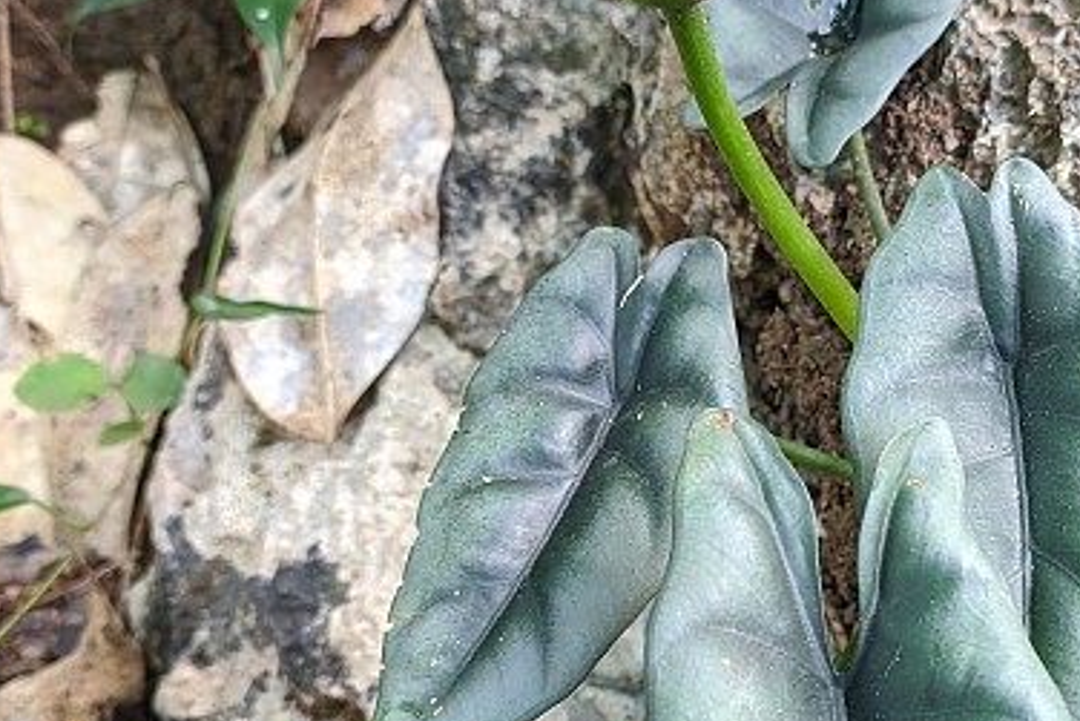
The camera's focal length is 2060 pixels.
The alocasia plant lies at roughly 261 millimeters from the camera.
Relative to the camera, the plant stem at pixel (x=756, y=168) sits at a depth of 337 millimeters.
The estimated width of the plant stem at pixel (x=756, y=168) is 5 millimeters.
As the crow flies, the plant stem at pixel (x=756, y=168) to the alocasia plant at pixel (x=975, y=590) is 104 millimeters.
